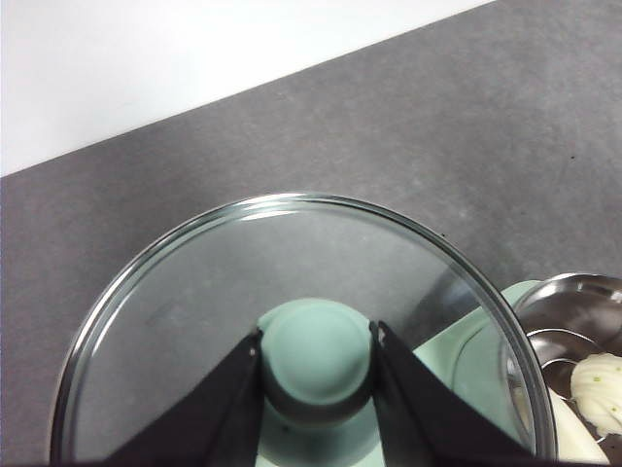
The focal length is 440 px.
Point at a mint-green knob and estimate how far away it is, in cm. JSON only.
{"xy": [316, 342], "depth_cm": 10.8}
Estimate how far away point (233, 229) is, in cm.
17.5
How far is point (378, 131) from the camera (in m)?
0.549
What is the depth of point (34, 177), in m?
0.463
